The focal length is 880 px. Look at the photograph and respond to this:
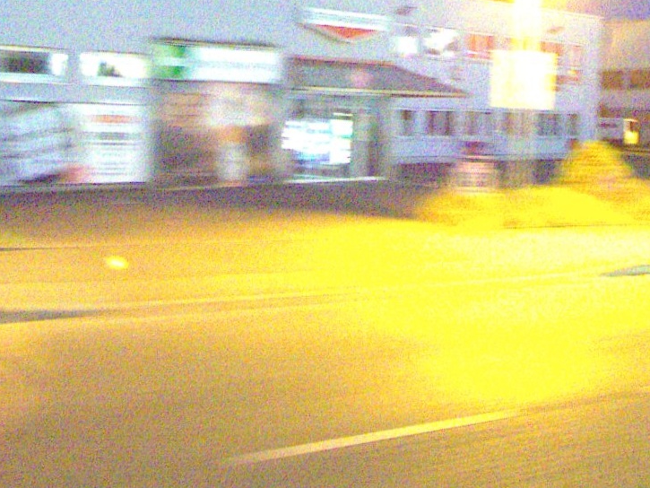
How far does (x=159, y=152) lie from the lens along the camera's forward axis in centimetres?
2064

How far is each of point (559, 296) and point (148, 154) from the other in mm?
13163

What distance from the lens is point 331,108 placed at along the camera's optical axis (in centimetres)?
2692

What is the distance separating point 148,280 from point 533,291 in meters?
4.16

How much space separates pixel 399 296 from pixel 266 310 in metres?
1.66

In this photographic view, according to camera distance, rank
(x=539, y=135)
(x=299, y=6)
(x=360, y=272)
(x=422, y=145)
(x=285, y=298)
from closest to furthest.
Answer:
1. (x=285, y=298)
2. (x=360, y=272)
3. (x=299, y=6)
4. (x=422, y=145)
5. (x=539, y=135)

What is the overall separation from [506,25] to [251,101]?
1935 cm

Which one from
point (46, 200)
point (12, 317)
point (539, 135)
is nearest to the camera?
point (12, 317)

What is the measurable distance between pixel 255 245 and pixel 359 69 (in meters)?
14.6

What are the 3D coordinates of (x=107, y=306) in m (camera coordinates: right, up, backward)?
(-1.96, -0.54, -7.88)

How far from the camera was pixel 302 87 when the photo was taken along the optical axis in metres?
24.3

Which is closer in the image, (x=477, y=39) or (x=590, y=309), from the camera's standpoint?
(x=590, y=309)

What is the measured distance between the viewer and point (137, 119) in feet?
66.3

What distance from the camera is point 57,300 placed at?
7752 millimetres

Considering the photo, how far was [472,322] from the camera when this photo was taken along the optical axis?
318 inches

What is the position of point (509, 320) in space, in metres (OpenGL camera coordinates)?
(1.68, -0.66, -8.30)

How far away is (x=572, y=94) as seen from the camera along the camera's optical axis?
1649 inches

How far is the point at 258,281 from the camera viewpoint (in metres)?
9.34

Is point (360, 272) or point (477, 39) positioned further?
point (477, 39)

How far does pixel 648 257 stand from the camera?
12.1 metres

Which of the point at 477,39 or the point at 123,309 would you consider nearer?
the point at 123,309

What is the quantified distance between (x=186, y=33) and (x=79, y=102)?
3244 millimetres

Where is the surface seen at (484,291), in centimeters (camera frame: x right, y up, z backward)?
(171, -47, -978)
